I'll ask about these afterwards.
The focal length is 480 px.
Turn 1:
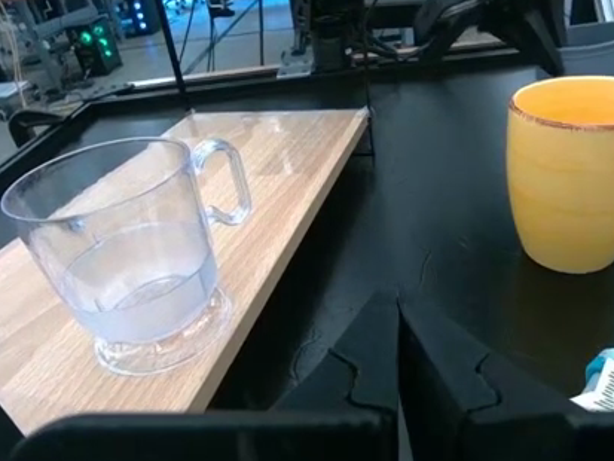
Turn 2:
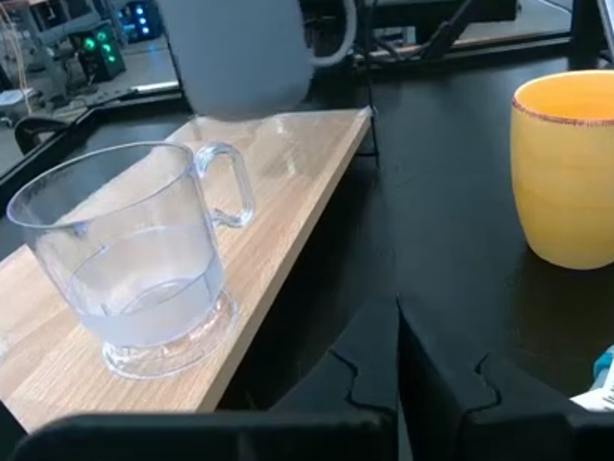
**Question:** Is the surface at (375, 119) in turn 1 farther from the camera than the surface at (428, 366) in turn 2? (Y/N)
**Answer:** Y.

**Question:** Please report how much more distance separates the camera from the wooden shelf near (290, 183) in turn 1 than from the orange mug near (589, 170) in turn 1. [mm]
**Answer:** 135

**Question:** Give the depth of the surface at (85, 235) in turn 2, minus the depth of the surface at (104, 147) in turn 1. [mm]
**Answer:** -46

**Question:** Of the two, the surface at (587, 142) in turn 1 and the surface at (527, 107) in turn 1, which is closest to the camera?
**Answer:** surface at (587, 142) in turn 1

